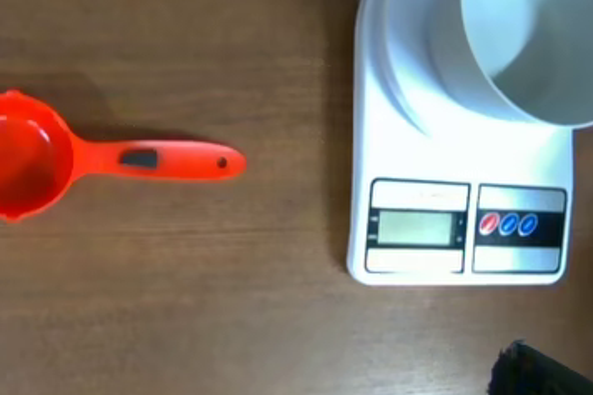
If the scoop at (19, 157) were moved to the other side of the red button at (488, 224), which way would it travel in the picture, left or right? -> Right.
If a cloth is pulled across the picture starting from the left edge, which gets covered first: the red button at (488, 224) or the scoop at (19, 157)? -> The scoop.
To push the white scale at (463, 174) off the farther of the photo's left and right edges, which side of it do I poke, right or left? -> Right.
